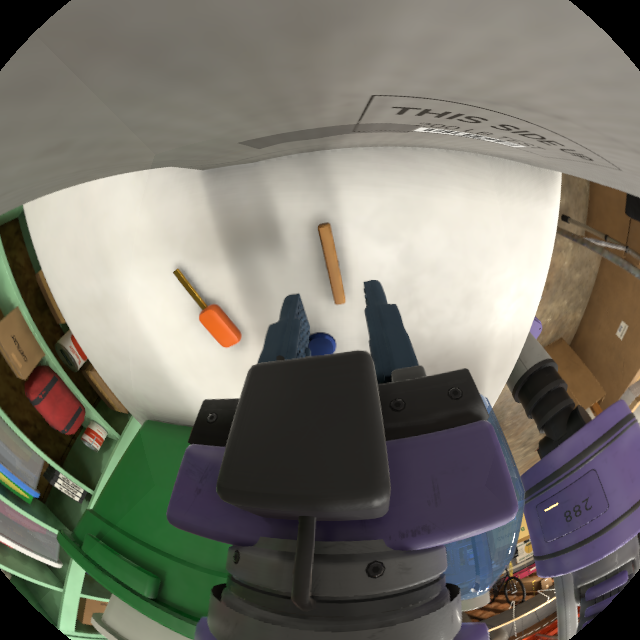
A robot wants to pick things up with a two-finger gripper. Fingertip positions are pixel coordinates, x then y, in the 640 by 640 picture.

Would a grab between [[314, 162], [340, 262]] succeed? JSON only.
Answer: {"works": false, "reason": "finger_hits_object"}

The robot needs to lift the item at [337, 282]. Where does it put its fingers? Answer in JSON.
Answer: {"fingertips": [[314, 266], [351, 259]]}

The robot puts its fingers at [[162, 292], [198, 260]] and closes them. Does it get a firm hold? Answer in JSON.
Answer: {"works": false, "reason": "off_balance"}

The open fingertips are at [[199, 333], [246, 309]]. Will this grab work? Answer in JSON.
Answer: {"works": true}

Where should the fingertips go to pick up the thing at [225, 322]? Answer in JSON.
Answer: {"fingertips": [[191, 321], [230, 294]]}

